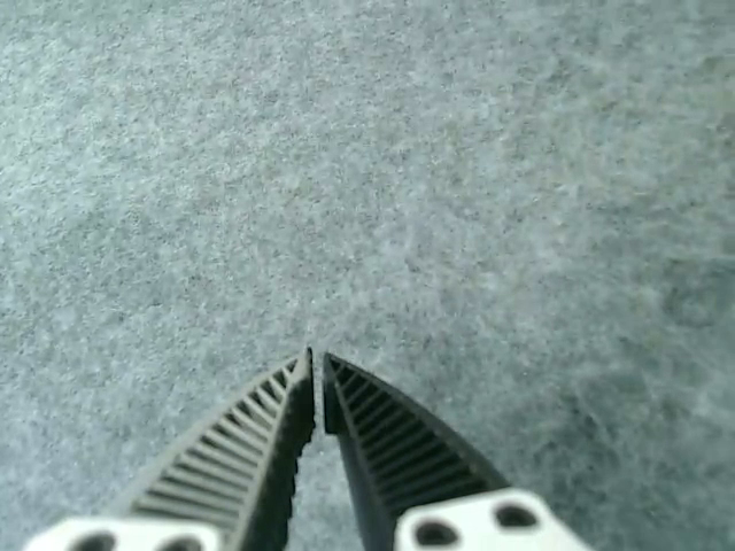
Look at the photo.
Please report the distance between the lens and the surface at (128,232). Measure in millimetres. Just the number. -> 200
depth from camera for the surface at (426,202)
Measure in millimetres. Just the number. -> 173
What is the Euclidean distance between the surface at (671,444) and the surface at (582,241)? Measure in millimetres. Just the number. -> 60
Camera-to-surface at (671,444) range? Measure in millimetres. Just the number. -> 136
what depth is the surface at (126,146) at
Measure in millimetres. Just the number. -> 213
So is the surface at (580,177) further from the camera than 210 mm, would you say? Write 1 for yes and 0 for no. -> 0
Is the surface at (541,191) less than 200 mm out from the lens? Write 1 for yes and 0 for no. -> 1
